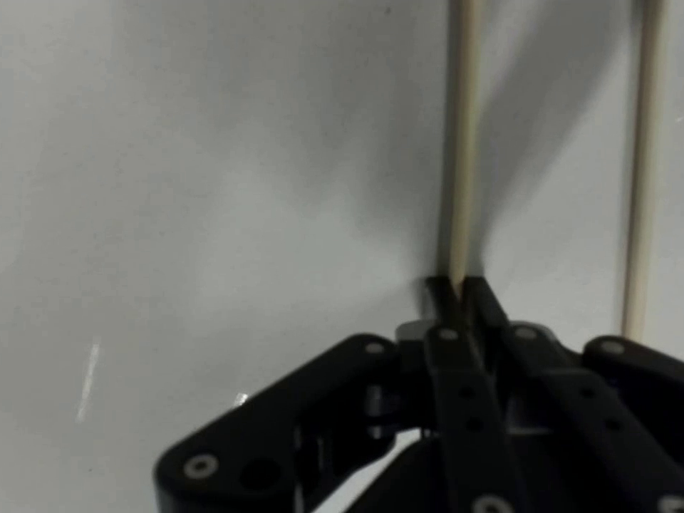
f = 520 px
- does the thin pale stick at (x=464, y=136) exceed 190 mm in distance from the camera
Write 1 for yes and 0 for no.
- 0
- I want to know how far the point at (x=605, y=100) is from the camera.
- 145 mm.
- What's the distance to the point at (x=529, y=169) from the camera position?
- 154 mm.
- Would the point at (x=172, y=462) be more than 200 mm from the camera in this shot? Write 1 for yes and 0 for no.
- 0
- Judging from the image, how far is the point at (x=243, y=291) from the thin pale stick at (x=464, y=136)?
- 87 mm.
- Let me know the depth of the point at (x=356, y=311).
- 176 mm.
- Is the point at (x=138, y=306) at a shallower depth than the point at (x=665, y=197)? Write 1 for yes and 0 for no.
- 0
